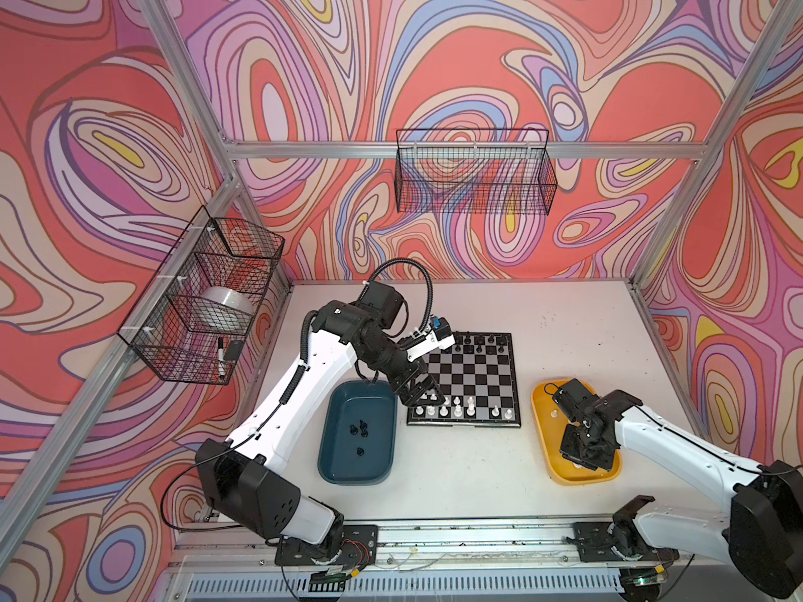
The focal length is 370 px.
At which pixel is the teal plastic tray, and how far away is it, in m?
(357, 445), 0.887 m
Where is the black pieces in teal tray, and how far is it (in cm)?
(362, 430), 89.0 cm
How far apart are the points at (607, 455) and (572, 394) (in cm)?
16.3
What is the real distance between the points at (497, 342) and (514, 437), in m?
0.274
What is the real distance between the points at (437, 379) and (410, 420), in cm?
13.0
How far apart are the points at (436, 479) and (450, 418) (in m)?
0.143
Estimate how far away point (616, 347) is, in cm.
107.5
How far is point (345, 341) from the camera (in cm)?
50.0
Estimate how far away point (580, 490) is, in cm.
82.7
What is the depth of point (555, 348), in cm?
106.7
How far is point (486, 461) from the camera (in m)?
0.863
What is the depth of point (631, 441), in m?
0.573
